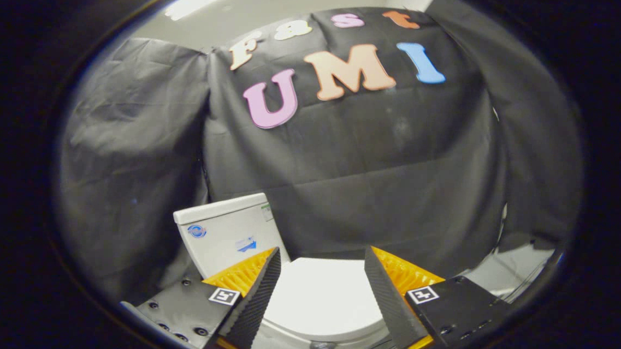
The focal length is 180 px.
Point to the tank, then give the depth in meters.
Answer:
(227, 237), 0.458 meters

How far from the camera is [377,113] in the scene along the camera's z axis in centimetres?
65.2

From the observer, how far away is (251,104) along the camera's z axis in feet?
2.72

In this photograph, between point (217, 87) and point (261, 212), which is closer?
point (261, 212)

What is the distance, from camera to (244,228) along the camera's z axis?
1.688ft

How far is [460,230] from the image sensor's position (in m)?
0.54

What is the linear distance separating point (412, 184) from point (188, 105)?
1.24 m

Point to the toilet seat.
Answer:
(300, 336)

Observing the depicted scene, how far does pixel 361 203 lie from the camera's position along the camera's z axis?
69.7 centimetres

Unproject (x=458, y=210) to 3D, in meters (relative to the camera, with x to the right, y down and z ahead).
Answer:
(0.636, 0.175, 0.564)

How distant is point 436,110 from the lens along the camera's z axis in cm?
58.2

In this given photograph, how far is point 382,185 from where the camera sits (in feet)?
2.21

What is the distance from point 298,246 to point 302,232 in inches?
3.51

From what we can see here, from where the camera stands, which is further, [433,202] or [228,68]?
[228,68]

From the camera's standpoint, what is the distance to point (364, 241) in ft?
2.26

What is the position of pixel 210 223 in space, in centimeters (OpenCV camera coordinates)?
(-28.5, 15.4, 43.1)

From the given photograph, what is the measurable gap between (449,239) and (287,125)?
94.6 centimetres

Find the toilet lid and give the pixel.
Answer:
[323, 297]

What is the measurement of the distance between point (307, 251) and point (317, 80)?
35.13 inches

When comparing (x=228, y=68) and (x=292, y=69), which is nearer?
(x=292, y=69)
